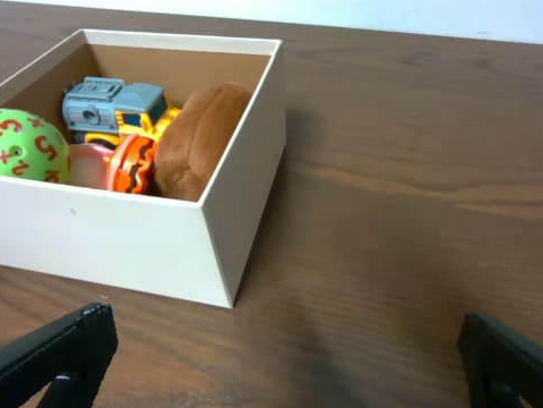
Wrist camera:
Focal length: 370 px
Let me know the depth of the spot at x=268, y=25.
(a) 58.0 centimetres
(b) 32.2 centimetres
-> a
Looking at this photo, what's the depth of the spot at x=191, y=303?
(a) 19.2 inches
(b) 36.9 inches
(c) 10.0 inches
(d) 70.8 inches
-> c
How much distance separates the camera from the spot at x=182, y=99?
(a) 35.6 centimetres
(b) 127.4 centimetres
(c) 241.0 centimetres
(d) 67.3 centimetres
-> a
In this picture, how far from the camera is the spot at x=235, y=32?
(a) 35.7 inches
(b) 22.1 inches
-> b
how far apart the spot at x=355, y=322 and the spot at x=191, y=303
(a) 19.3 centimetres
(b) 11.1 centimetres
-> b
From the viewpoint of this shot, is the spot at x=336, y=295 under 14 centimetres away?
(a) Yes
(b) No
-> b
